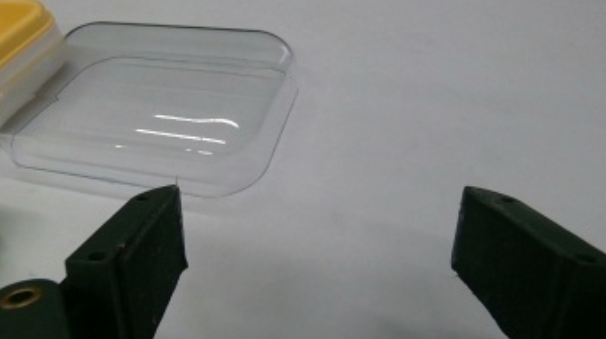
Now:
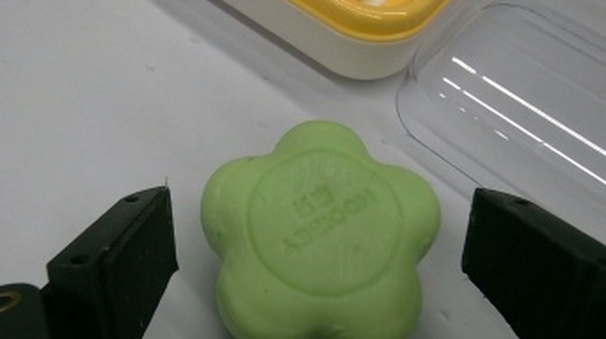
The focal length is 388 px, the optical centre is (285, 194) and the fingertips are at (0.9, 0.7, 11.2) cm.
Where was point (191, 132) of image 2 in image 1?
out of view
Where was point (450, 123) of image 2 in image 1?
[60, 147]
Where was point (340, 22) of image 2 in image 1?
out of view
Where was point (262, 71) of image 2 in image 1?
out of view
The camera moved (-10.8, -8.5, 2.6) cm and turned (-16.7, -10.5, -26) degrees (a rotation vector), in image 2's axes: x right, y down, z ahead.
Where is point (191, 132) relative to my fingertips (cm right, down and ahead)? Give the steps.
Same point in image 1: out of view, so can't triangulate
Estimated depth: about 14.5 cm
Right of the camera = (x - centre x) * depth / focal length = (191 - 285) * 14.5 / 388 = -3.5 cm
Down from the camera = (y - centre y) * depth / focal length = (132 - 194) * 14.5 / 388 = -2.3 cm
From the fingertips = (right, down, depth) - fingertips = (-3.5, -2.3, 14.5) - (0.9, 0.7, 11.2) = (-4.4, -3.0, 3.3) cm
If I closed now, would that point be between the fingertips? no
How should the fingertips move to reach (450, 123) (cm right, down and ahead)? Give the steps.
Same point in image 1: (60, 147)
Lens distortion: small
Without the rotation = (60, 147) rotated by (16.7, 10.5, 26) degrees = (195, -48)
Shift in x = 195 - 450 = -255 px
Pixels from centre = 195 - 285 = -90 px
Depth = (focal length * move right - pixels from centre * move ahead) / shift = (388 * (-10.8) - (-90) * 2.6) / (-255) = (-4190.4 - (-234)) / (-255) = -3956.4 / (-255) = 15.5 cm
Right of the camera = (x - centre x) * depth / focal length = (450 - 285) * 15.5 / 388 = 6.6 cm
Down from the camera = (y - centre y) * depth / focal length = (123 - 194) * 15.5 / 388 = -2.8 cm
From the fingertips = (right, down, depth) - fingertips = (6.6, -2.8, 15.5) - (0.9, 0.7, 11.2) = (5.7, -3.5, 4.3) cm
If I closed now, would that point be between the fingertips? no
